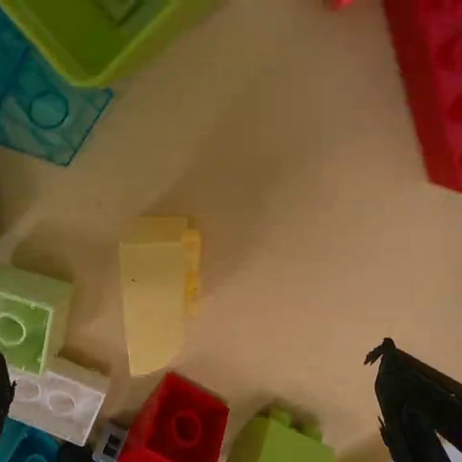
Q1. What is the fingertip distance to the white brick at pixel [64, 395], in centimetres?
A1. Estimated at 8.8 centimetres.

